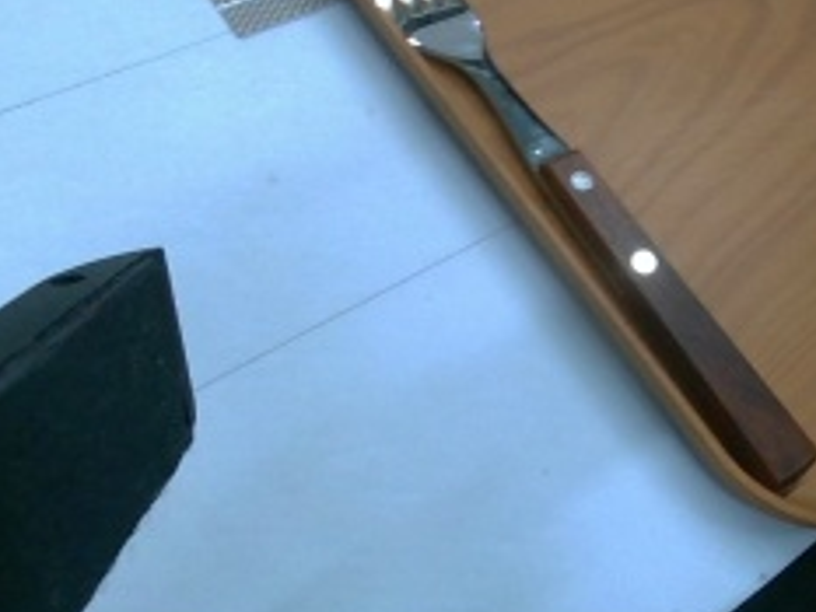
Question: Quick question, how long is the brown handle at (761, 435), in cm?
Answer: ~10.0 centimetres

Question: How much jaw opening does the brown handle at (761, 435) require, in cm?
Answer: ~1.5 centimetres

